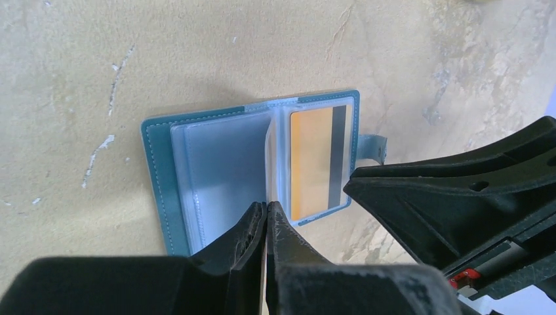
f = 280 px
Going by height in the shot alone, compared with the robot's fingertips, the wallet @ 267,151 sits higher.
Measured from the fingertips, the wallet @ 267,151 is 5.5 centimetres away.
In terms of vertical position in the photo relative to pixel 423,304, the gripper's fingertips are further up.
